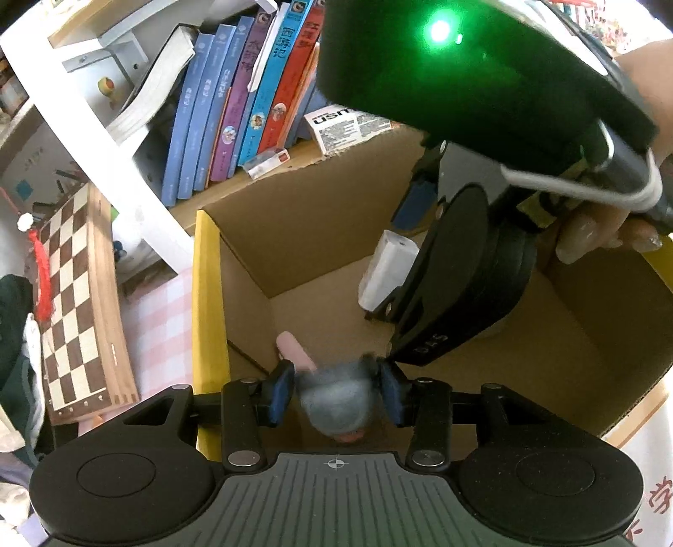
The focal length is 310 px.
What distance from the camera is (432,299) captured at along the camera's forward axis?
0.103 meters

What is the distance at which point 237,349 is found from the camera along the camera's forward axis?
17.2 centimetres

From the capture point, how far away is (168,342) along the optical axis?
30.1cm

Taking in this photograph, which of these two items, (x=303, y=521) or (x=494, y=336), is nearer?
(x=303, y=521)

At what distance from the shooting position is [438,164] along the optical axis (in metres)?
0.160

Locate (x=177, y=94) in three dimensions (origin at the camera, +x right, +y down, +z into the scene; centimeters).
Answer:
(-19.8, -24.2, 29.7)

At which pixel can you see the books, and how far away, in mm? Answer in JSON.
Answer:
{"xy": [236, 122], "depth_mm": 325}

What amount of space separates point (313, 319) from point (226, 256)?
0.092 metres

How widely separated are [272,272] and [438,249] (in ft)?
0.591

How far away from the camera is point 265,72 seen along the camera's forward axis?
28.9 centimetres

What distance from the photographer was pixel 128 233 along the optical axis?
14.33 inches

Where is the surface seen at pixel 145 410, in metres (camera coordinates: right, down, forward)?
(-0.056, 0.035, 0.075)

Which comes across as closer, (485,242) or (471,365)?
(485,242)

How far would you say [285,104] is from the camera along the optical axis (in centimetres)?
32.8

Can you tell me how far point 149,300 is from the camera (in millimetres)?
351

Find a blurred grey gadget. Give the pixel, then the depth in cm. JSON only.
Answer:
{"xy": [336, 399], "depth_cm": 12.0}

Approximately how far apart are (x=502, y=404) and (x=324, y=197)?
185 millimetres

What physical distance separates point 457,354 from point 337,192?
0.148m

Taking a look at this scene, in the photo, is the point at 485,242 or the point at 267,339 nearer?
the point at 485,242
